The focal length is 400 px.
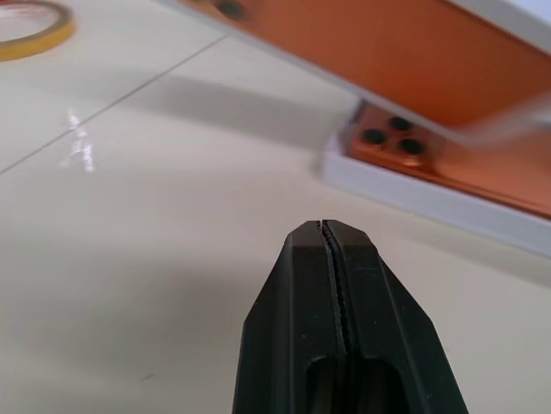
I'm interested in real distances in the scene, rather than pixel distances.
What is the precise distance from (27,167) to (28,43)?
15.5 cm

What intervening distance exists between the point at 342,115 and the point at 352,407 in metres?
0.22

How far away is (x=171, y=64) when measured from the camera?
1.018 ft

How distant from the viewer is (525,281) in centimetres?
17.6

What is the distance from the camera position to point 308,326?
6.1 cm

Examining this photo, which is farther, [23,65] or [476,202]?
[23,65]

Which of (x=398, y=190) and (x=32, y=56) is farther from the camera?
(x=32, y=56)

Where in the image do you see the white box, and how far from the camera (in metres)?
(436, 208), 0.201 metres

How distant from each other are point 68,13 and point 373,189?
333mm

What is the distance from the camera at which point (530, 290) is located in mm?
173

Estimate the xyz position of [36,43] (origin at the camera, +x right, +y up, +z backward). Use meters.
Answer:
(-0.194, 0.133, -0.321)

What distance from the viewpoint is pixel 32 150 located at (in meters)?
0.24

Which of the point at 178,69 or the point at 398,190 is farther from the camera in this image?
the point at 178,69

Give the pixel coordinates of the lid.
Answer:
(365,38)

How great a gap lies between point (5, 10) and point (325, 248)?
43.7cm

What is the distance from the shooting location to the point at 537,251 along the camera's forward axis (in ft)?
0.61

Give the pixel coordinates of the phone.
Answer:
[507, 170]

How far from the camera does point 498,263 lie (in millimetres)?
183

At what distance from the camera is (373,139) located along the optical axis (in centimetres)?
21.2

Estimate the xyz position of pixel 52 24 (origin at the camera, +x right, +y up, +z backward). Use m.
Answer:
(-0.202, 0.165, -0.357)
